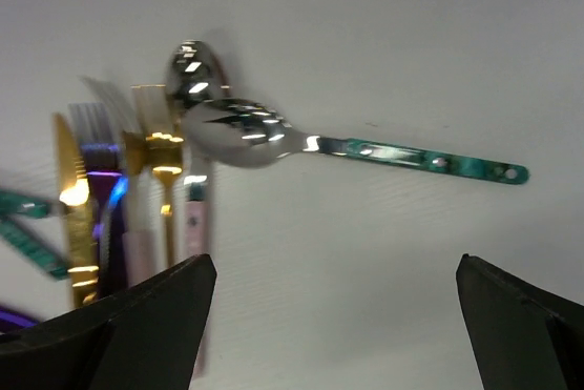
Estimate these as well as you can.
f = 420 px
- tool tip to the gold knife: 198 millimeters
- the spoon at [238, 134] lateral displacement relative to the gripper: Left by 56 millimeters
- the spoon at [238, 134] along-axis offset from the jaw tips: 110 millimeters
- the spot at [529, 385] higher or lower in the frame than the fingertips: Lower
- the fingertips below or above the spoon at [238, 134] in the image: Below
